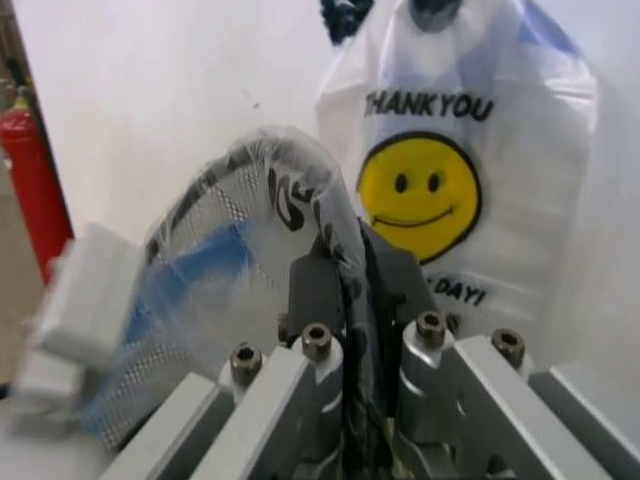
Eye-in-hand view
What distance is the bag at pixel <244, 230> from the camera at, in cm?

15.6

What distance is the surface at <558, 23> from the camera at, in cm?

33.0

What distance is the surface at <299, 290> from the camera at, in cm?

10.3

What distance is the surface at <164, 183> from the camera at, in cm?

61.1

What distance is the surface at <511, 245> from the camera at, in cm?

38.5

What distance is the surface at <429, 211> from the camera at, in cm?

39.1

